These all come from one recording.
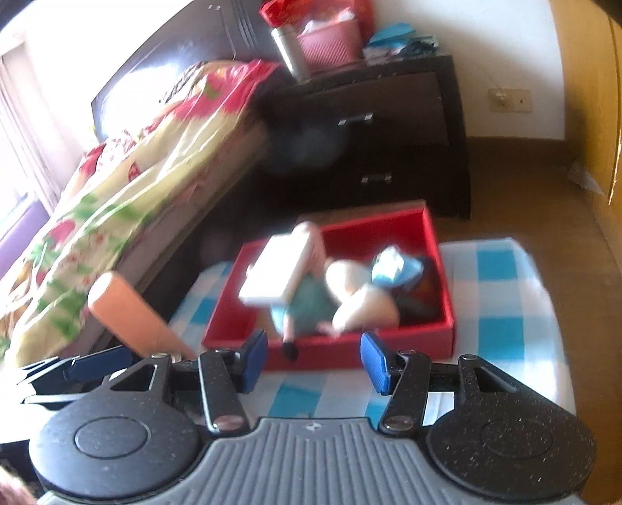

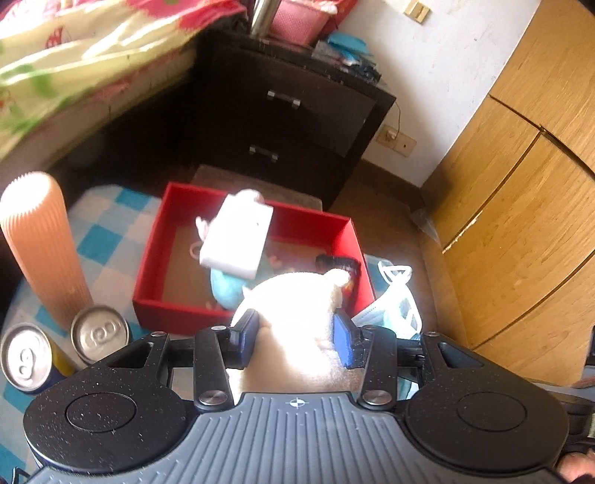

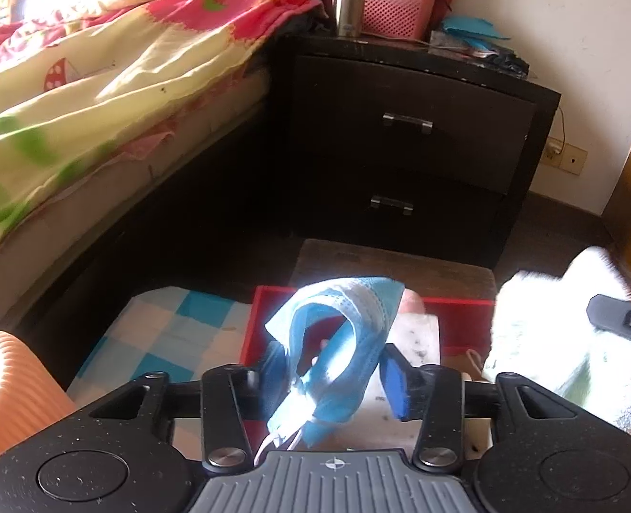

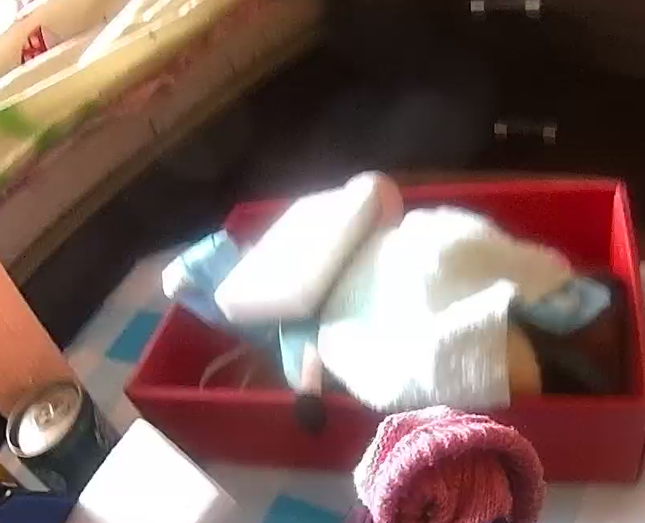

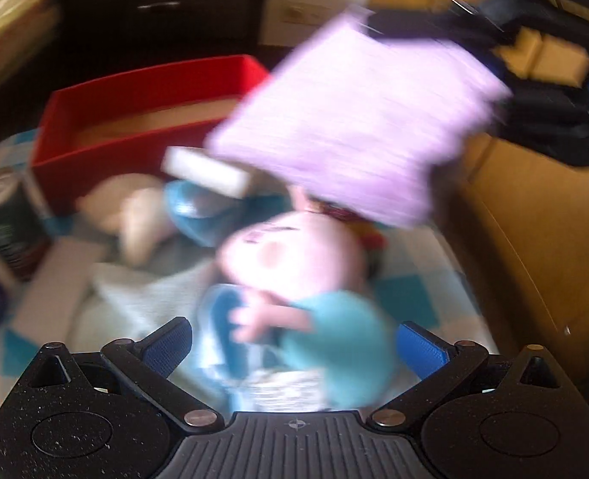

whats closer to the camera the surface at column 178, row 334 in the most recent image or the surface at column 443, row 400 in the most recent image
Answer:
surface at column 443, row 400 in the most recent image
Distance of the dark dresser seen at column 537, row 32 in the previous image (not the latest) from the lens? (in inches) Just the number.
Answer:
26.5
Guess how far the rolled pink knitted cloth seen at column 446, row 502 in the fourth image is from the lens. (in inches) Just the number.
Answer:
4.5
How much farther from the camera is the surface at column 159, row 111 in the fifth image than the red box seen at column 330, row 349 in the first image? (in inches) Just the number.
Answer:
4.3
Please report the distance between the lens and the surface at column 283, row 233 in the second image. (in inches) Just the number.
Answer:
16.8
